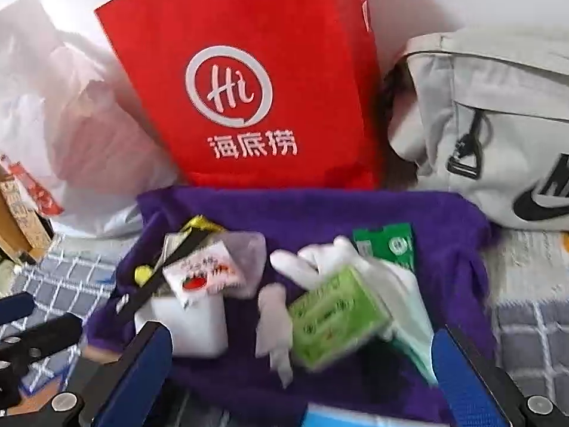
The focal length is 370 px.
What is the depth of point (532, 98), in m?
0.24
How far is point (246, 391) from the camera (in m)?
0.25
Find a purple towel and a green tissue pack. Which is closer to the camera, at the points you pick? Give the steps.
Purple towel: pixel (452, 232), depth: about 29.5 cm
Green tissue pack: pixel (336, 316), depth: about 26.1 cm
Depths: 26.1 < 29.5
Closer: green tissue pack
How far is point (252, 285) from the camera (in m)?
0.32
